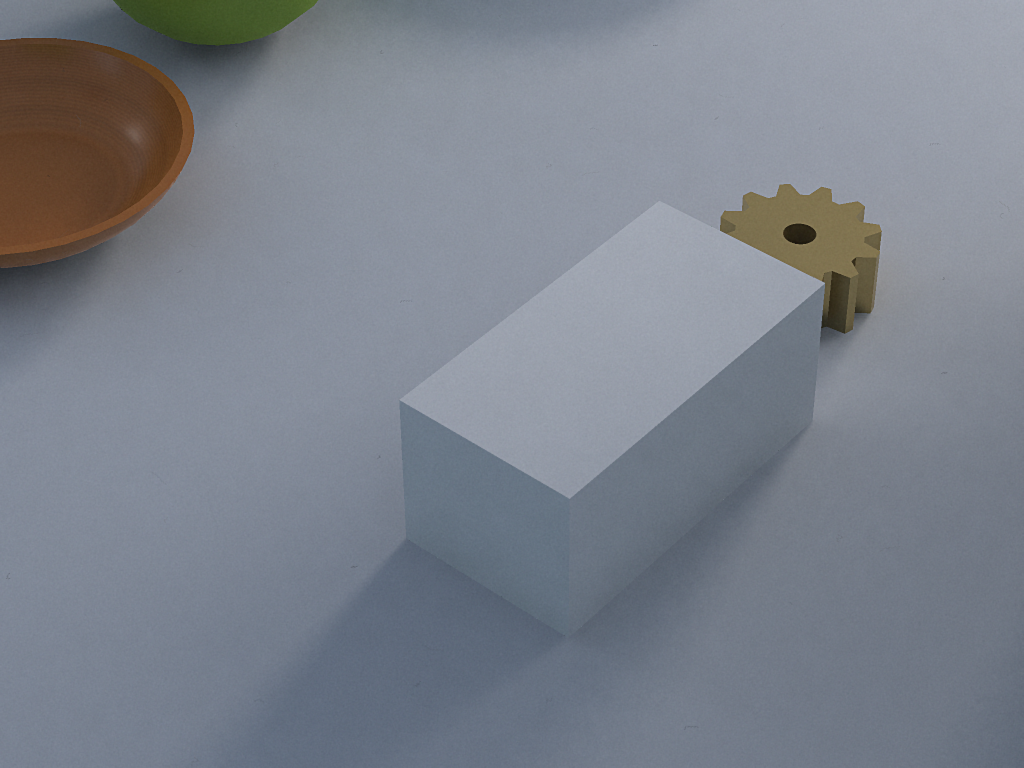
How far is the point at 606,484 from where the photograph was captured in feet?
1.826

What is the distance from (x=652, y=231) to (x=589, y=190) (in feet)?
0.277

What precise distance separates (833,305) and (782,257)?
0.018 metres

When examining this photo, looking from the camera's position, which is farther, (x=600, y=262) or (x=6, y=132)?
(x=6, y=132)

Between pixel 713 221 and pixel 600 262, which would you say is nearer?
pixel 600 262

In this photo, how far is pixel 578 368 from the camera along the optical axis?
22.72 inches

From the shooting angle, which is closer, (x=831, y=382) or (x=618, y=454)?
(x=618, y=454)

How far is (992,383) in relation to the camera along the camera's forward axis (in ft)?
2.088

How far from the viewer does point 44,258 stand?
25.69 inches

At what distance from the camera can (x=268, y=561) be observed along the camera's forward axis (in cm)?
59.3

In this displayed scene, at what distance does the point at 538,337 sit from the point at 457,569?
0.056m

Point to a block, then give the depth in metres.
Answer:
(610,414), 0.566 metres

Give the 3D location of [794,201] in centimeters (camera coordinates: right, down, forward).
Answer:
(7.2, -4.6, 66.1)

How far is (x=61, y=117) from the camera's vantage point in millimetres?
712

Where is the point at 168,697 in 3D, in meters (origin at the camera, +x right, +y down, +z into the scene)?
(-0.074, 0.068, 0.563)

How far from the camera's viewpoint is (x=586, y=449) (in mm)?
558

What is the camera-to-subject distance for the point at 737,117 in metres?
0.719

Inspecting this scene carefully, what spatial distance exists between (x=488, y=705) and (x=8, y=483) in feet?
0.436
